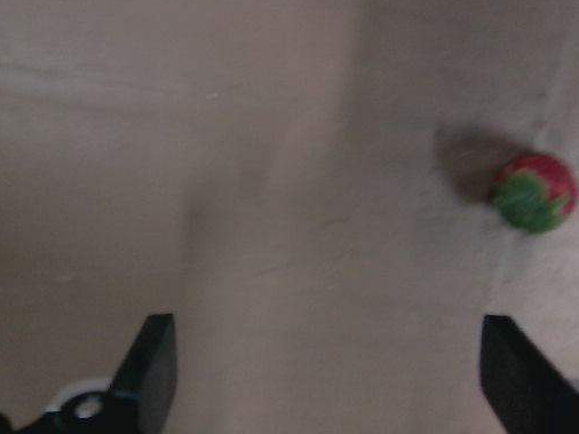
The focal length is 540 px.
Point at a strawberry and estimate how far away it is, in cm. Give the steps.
Position in the image: (536, 188)
Edge pixels: (506, 220), (564, 163)
Apparent span = sqrt((564 - 506)**2 + (220 - 163)**2) = 81 px
Physical span ~ 3.5 cm
Depth = focal length * physical span / apparent span = 540 * 3.5 / 81 = 23.3 cm
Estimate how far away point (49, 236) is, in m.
0.21
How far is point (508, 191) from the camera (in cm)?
23.5
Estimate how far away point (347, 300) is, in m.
0.24
